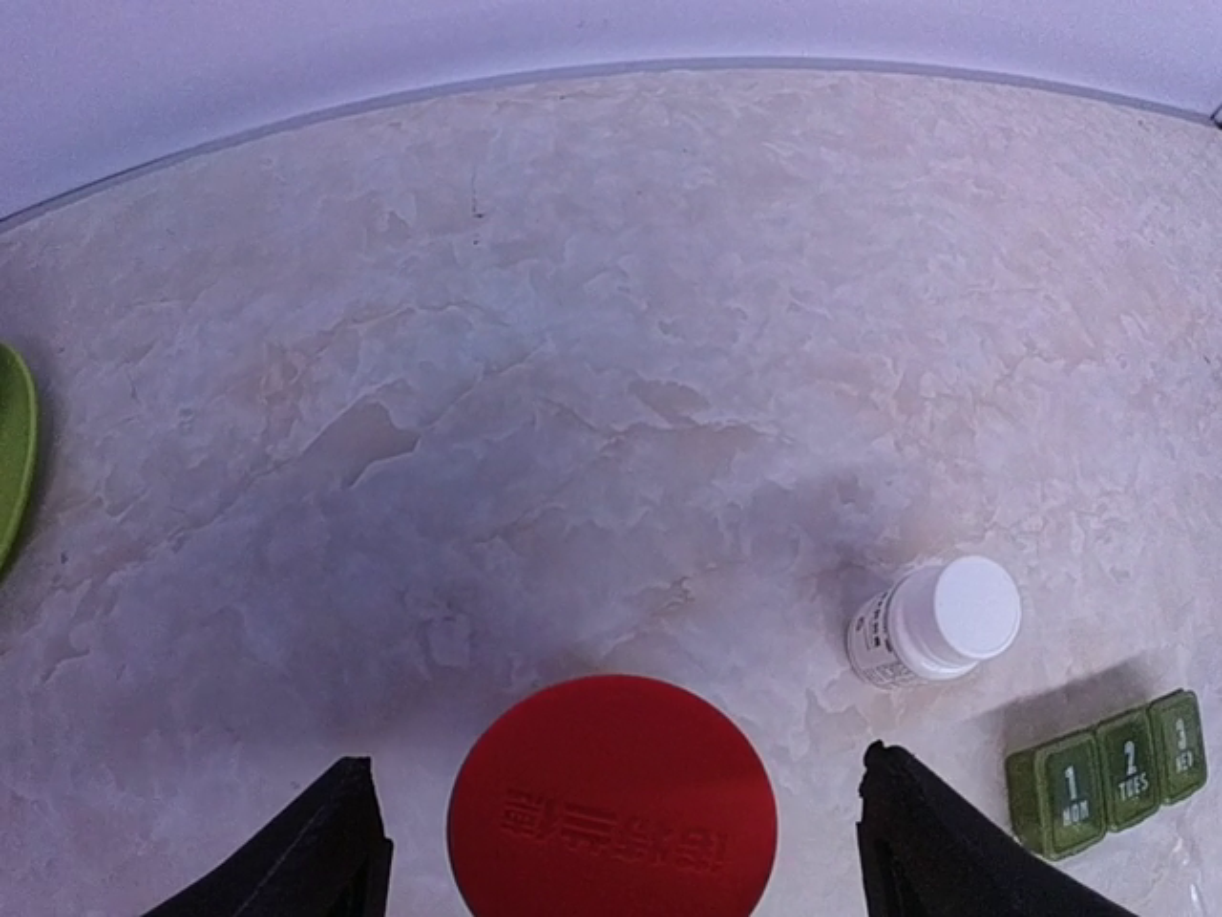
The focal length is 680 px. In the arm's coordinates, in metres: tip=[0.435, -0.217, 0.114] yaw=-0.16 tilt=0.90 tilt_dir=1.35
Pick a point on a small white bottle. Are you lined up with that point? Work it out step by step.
Small white bottle: at (951, 616)
Where the gripper would land if it went straight down: (621, 793)
Offset right in the picture ~ 0.090 m
Offset up in the picture ~ 0.034 m
Picture right, in the arm's axes = (cos(yaw), sin(yaw)) = (cos(-0.16), sin(-0.16)) = (0.987, -0.159)
Picture up, in the arm's axes = (-sin(yaw), cos(yaw)) = (0.159, 0.987)
Move = offset right * picture right + offset up * picture up = 0.090 * (0.987, -0.159) + 0.034 * (0.159, 0.987) = (0.094, 0.019) m
Goal = tip + move = (0.435, -0.217) + (0.094, 0.019) = (0.529, -0.198) m
Distance to move = sqrt(0.094**2 + 0.019**2) = 0.096 m
Lined up (within 0.02 m)? 0.096 >= 0.02, so no
